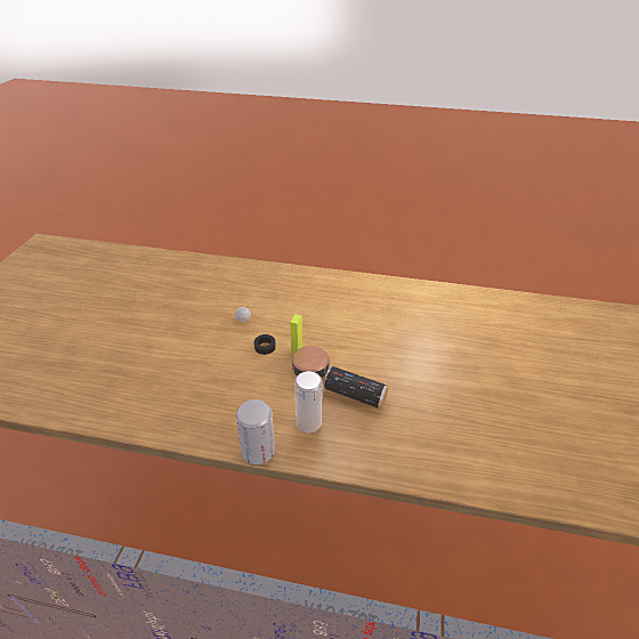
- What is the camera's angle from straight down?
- 50 degrees.
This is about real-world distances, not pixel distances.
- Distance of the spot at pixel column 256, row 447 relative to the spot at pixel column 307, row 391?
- 0.140 m.
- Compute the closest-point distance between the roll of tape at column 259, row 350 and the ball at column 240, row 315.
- 0.073 m.
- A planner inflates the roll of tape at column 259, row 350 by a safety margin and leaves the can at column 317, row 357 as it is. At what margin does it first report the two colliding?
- 0.064 m.
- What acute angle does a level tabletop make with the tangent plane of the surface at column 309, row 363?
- 1 degree.
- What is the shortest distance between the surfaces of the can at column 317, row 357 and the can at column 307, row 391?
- 0.092 m.
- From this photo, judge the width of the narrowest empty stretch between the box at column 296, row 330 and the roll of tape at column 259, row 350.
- 0.044 m.
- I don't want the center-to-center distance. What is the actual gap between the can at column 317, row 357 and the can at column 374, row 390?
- 0.016 m.
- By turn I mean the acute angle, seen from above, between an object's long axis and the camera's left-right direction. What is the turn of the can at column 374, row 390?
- 26 degrees.
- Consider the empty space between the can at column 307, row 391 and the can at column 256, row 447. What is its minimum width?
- 0.060 m.
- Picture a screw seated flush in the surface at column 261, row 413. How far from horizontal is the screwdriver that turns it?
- 89 degrees.
